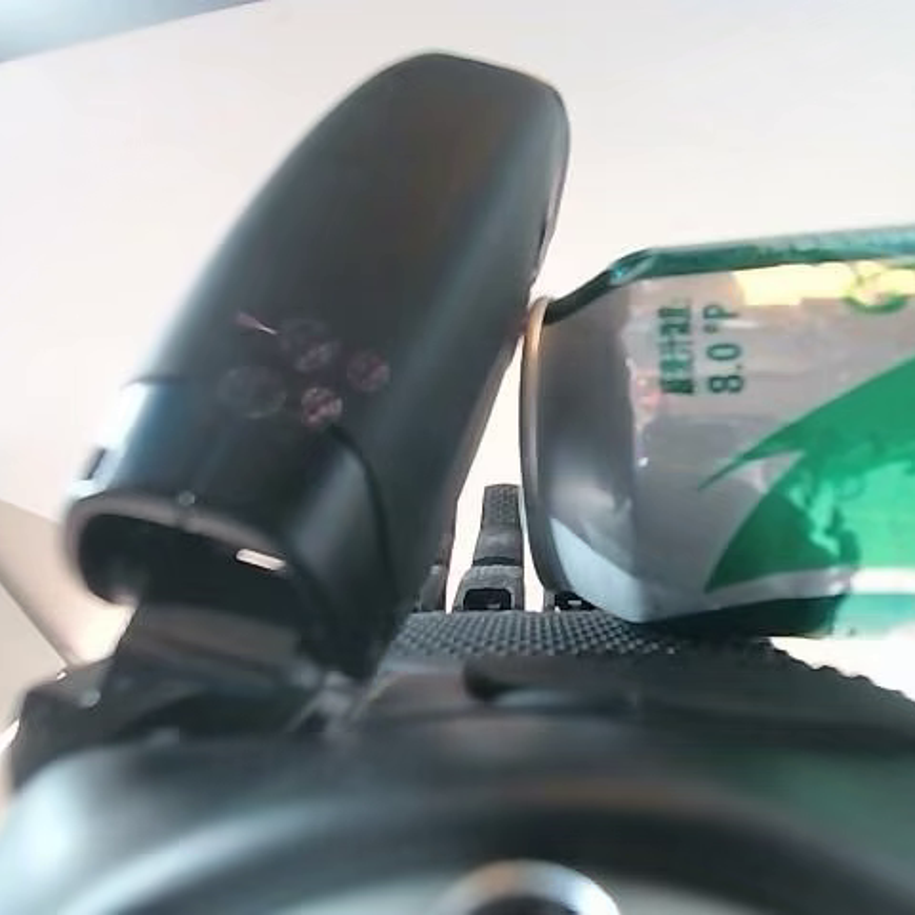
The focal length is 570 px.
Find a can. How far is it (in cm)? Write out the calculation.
Location: (851, 439)
Opposite edges: (837, 233), (837, 633)
Size in the image = 633 - 233 = 400 px
True size ~ 5.3 cm
Distance from the camera = focal length * true size / size in the image = 570 * 5.3 / 400 = 7.6 cm
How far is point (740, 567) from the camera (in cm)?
7.5
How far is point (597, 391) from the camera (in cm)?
7.9
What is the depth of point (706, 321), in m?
0.075
